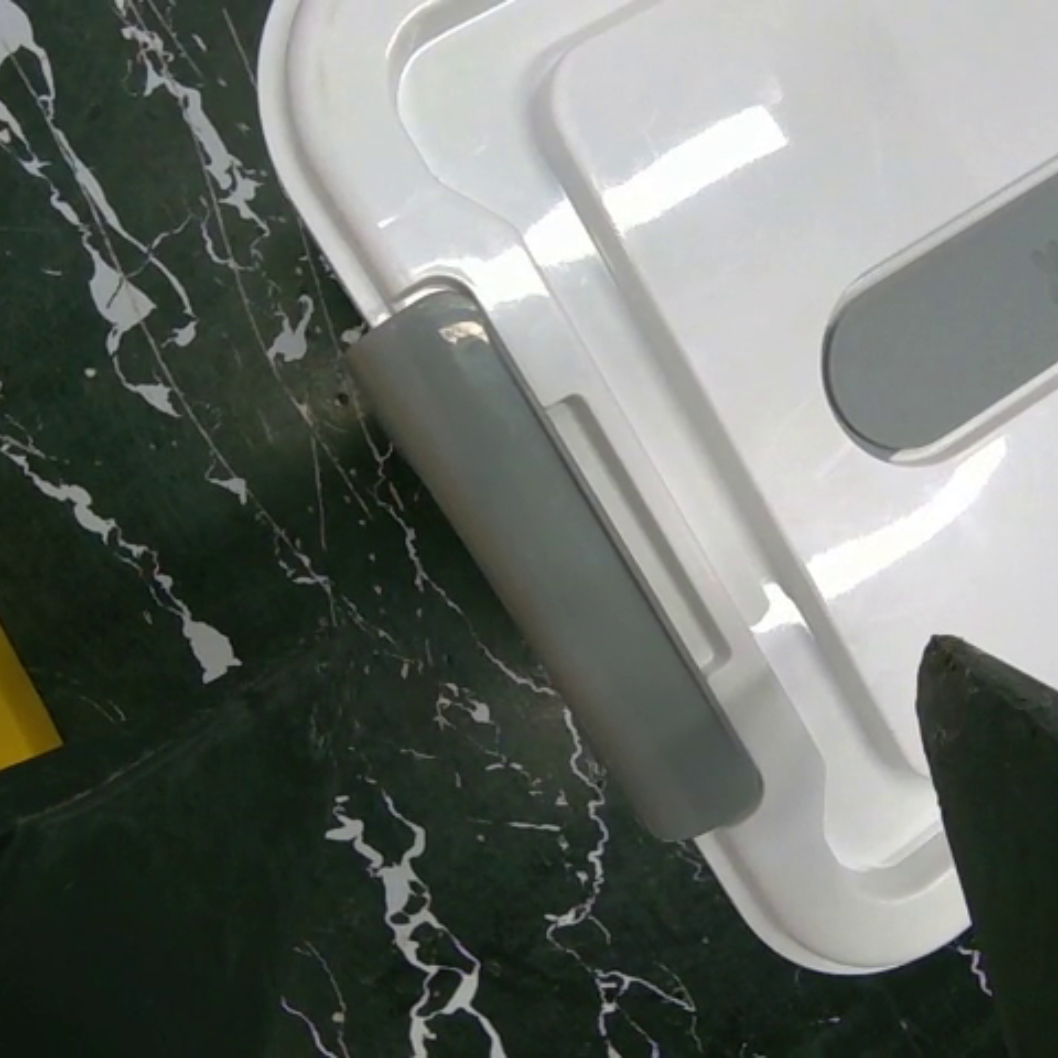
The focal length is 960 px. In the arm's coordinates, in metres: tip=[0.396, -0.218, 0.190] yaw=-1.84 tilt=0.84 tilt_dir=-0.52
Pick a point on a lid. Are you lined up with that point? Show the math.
Lid: pixel (1045, 318)
Spot straight below the gripper: (616, 639)
Error right in the image ≈ 0.084 m
Error up in the image ≈ 0.057 m
Image right, in the arm's axes = (cos(yaw), sin(yaw)) = (cos(-1.84), sin(-1.84)) = (-0.266, -0.964)
Image up, in the arm's axes = (-sin(yaw), cos(yaw)) = (0.964, -0.266)
Move = error right * image right + error up * image up = 0.084 * (-0.266, -0.964) + 0.057 * (0.964, -0.266) = (0.033, -0.096) m
New position = tip + move = (0.396, -0.218) + (0.033, -0.096) = (0.429, -0.314) m
Length of the move = sqrt(0.033^2 + (-0.096)^2) = 0.102 m
Lined up (within 0.02 m)? 0.102 >= 0.02, so no
